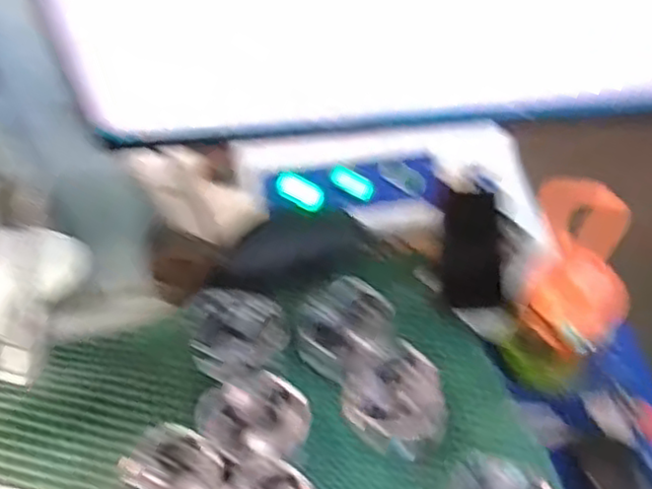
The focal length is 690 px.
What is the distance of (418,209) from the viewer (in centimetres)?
76.5

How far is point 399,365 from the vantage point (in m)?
0.637

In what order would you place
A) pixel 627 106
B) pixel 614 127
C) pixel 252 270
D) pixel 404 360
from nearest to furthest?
pixel 627 106 → pixel 404 360 → pixel 252 270 → pixel 614 127

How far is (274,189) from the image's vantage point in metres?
0.793

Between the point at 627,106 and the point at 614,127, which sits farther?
the point at 614,127

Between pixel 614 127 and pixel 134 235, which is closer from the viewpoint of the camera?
pixel 134 235

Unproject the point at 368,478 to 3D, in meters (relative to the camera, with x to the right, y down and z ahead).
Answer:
(0.038, 0.209, 0.616)

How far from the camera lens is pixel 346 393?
0.640 meters

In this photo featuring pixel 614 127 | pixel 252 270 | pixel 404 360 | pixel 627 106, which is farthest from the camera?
pixel 614 127

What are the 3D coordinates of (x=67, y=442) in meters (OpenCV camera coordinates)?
(-0.237, 0.181, 0.641)

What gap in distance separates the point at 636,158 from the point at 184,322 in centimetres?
186.3

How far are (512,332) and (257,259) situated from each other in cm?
27.3

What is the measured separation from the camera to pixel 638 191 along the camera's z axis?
7.070 ft

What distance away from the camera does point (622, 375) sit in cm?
70.2

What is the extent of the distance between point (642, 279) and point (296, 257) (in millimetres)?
1814

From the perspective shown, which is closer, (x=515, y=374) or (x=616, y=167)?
(x=515, y=374)

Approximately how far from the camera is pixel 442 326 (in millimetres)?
718

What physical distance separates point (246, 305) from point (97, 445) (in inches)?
7.40

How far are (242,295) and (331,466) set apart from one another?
18.8 centimetres

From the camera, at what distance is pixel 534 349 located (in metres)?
0.680

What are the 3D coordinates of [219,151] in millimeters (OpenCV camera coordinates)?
(-117, -102, 760)

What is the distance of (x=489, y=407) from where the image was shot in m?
0.675

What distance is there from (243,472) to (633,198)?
1938 mm
